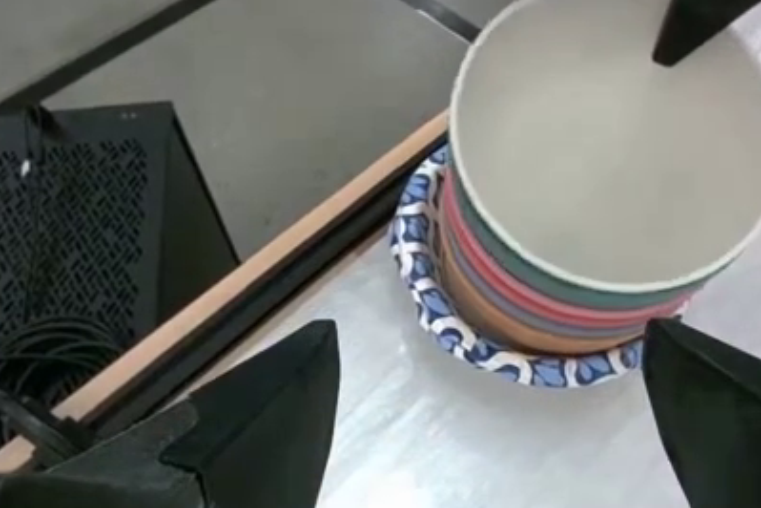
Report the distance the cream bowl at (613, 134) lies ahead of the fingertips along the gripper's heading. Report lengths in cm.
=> 23.9 cm
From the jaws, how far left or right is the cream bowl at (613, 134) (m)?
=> 0.086 m to the right
